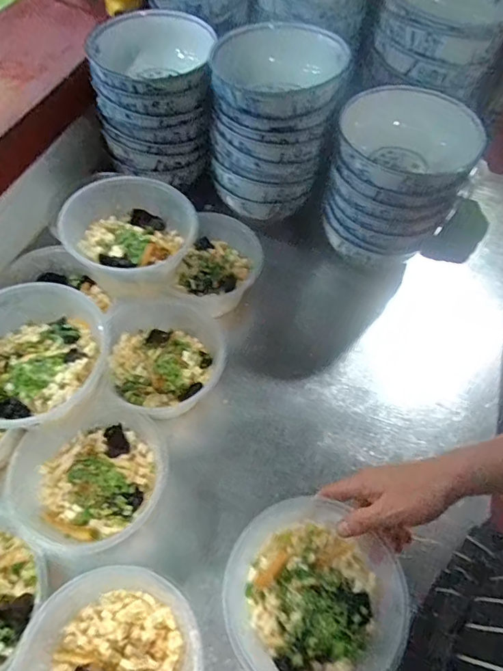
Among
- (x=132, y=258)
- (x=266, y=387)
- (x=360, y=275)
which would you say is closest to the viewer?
(x=132, y=258)

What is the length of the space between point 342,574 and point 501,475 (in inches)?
7.31

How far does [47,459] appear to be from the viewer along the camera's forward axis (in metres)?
0.562

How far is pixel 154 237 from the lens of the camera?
0.628 metres

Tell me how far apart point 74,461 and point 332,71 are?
66.3 centimetres

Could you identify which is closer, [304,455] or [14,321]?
[14,321]

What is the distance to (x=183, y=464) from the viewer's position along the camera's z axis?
62.1cm

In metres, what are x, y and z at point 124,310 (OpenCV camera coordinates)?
(-0.176, -0.035, 0.640)

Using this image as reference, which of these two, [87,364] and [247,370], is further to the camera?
[247,370]

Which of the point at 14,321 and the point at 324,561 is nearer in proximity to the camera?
the point at 324,561

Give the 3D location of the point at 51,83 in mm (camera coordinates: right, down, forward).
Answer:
(-317, -399, 730)

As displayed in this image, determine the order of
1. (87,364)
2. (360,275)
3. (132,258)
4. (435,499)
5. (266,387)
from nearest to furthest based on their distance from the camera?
1. (435,499)
2. (87,364)
3. (132,258)
4. (266,387)
5. (360,275)

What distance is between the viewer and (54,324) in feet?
1.790

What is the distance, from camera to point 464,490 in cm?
43.9

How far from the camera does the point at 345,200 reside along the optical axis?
27.21 inches

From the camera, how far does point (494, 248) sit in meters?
0.864

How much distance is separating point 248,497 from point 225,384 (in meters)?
0.160

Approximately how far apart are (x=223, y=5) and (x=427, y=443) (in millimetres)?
795

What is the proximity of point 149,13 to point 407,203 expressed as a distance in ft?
1.688

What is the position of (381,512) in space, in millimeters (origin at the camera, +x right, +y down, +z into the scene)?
(125, 170, 442)

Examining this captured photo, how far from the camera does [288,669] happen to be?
434 mm

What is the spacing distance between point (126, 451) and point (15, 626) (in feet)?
0.657

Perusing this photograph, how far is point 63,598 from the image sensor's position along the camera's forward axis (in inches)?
18.69
